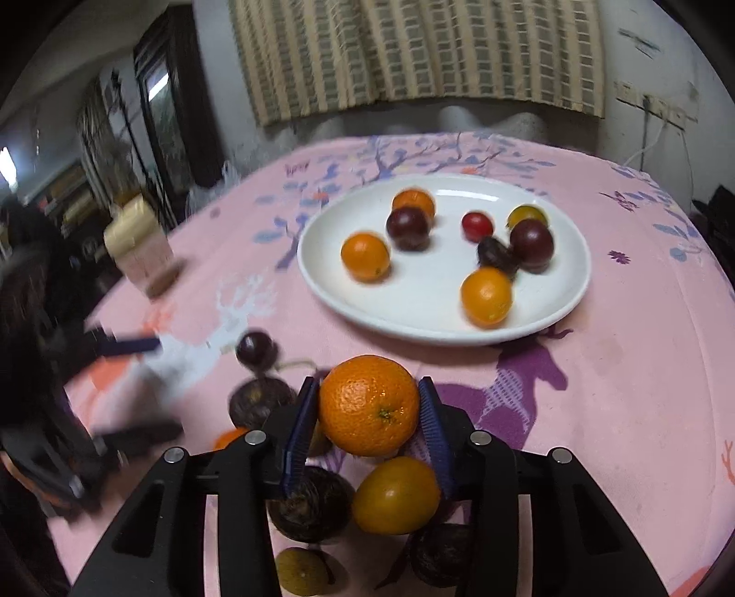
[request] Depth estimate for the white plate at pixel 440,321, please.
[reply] ~188mm.
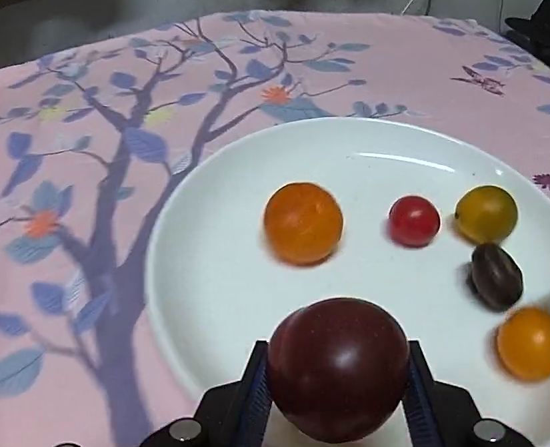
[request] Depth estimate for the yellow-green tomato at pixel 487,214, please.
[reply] ~222mm.
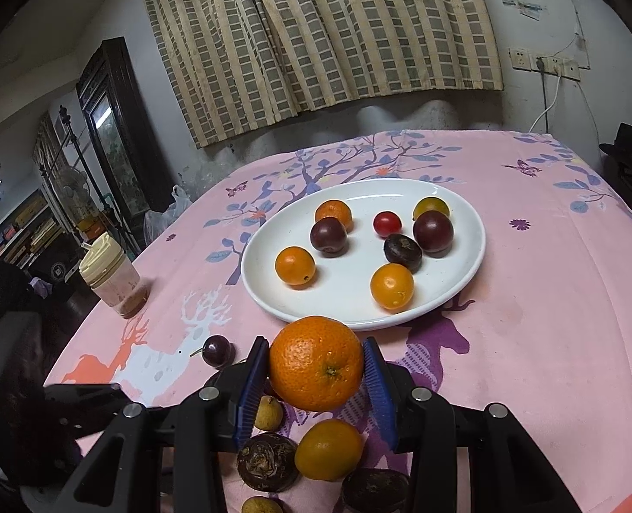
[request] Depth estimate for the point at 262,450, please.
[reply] ~130mm.
